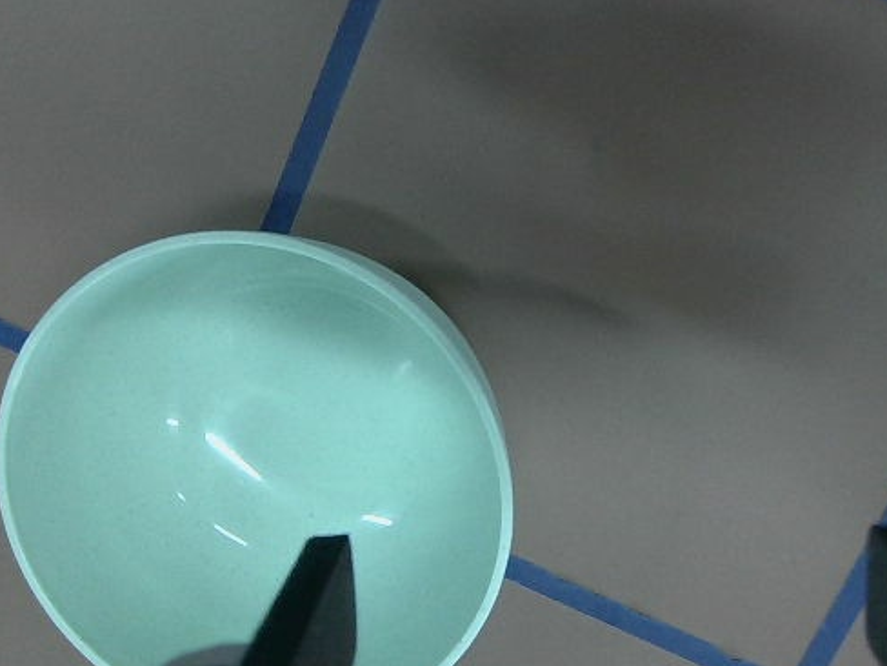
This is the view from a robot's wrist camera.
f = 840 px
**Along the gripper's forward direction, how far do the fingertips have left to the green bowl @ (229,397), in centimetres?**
The forward offset of the green bowl @ (229,397) from the gripper's fingertips along the gripper's axis is 12.5 centimetres.

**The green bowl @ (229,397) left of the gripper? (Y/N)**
Y.

